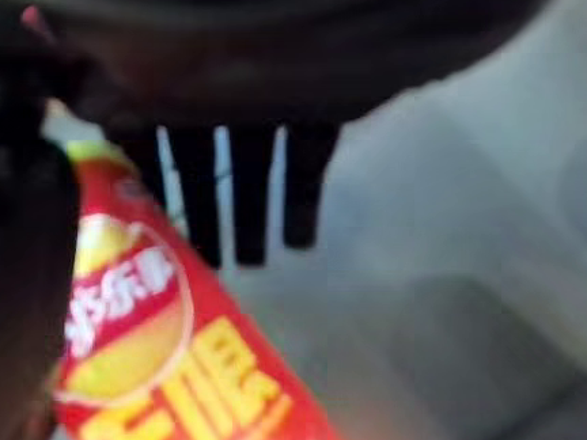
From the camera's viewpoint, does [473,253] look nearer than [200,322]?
No

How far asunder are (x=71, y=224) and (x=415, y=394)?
220 mm

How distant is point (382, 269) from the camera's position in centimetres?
24.4

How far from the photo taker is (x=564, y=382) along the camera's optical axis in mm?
226

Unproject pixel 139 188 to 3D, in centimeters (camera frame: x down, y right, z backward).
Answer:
(-0.9, -4.5, -11.5)

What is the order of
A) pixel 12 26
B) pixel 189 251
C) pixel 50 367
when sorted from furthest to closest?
1. pixel 189 251
2. pixel 50 367
3. pixel 12 26

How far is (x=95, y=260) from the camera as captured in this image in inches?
3.92

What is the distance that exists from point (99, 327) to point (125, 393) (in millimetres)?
17

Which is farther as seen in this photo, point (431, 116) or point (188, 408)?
point (431, 116)

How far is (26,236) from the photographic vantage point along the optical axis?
6.0cm

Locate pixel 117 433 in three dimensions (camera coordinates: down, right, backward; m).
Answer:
(0.048, -0.040, -0.089)

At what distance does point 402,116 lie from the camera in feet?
0.812

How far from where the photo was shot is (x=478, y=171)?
0.239 metres

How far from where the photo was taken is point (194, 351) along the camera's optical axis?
3.79 inches

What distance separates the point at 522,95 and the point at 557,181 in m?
0.049

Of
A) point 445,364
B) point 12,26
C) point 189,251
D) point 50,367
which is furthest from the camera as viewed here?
point 445,364

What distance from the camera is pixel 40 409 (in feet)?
0.275

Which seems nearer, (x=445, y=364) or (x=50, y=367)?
(x=50, y=367)

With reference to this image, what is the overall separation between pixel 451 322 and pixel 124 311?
7.51 inches

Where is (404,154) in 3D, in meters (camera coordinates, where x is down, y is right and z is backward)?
(-0.038, 0.062, -0.246)

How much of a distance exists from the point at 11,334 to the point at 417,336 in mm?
212

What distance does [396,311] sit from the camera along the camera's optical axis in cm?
24.1

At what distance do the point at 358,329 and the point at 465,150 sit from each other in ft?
0.383
